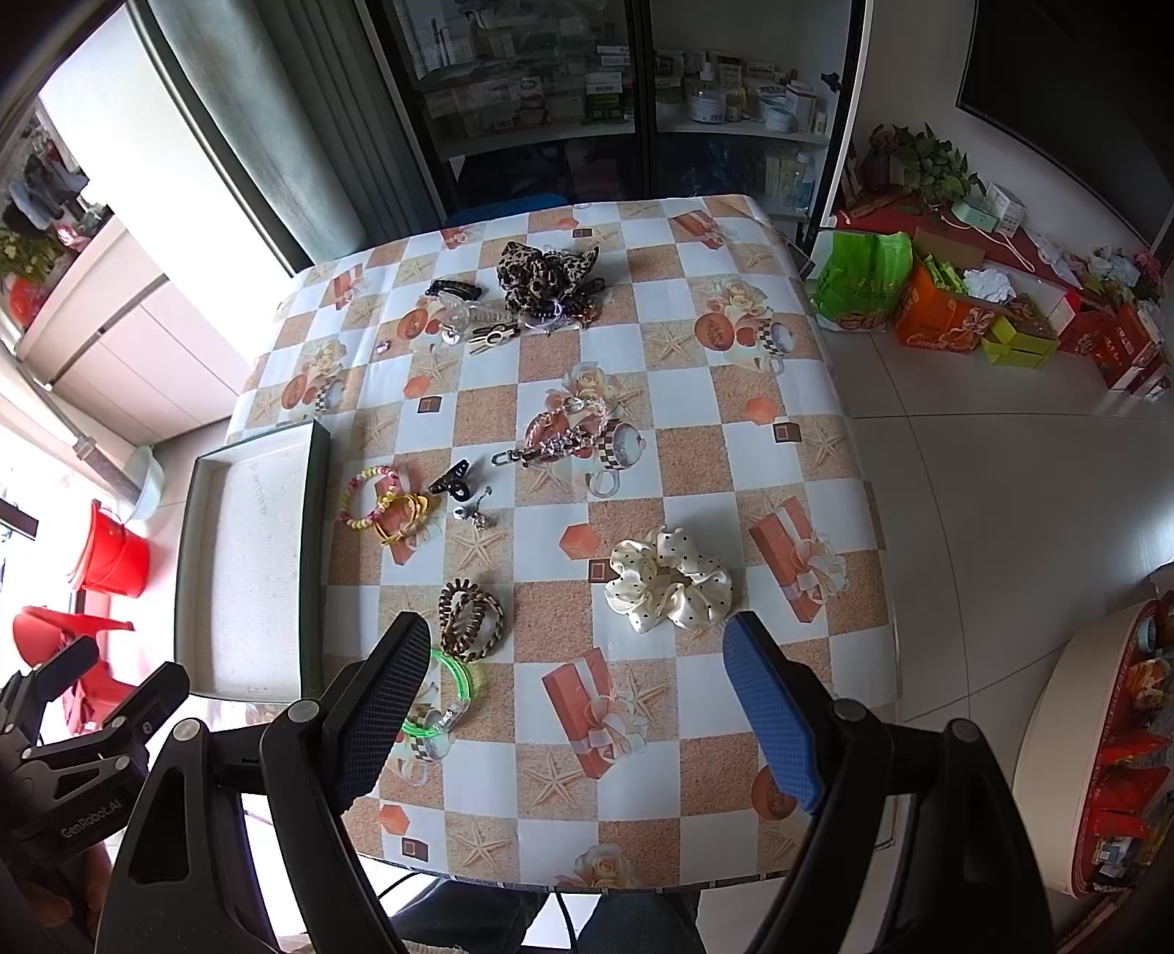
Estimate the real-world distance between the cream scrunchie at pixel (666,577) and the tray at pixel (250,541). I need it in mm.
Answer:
437 millimetres
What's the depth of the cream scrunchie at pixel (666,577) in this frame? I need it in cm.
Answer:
32.5 centimetres
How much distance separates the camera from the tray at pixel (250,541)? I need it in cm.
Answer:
40.9 centimetres
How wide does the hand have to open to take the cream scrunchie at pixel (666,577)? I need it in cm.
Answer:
7.1 centimetres
